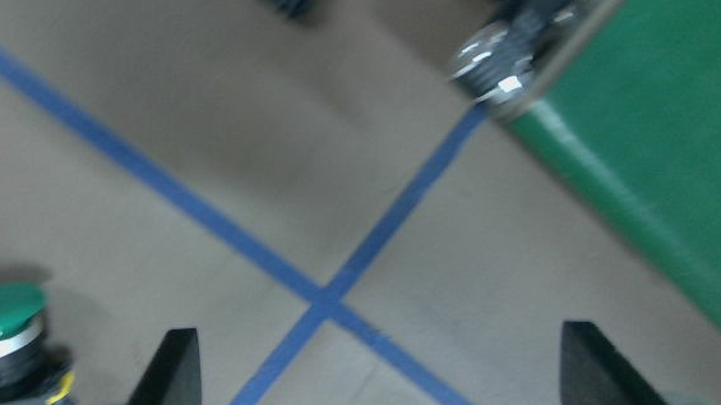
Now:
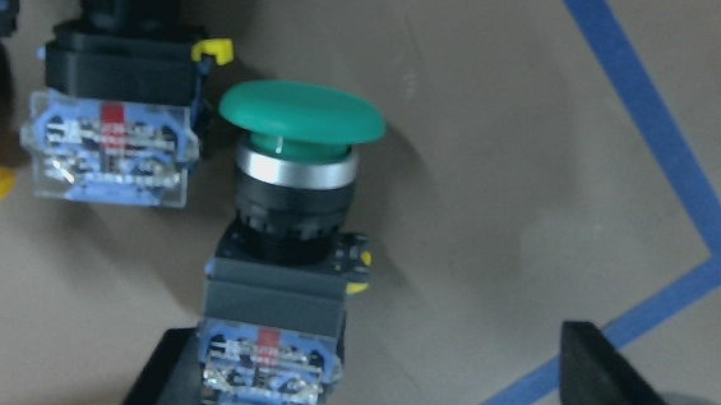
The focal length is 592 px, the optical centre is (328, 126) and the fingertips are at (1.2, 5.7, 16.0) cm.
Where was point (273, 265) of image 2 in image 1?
[0, 403]
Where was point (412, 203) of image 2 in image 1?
[101, 329]
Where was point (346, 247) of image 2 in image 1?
[52, 374]
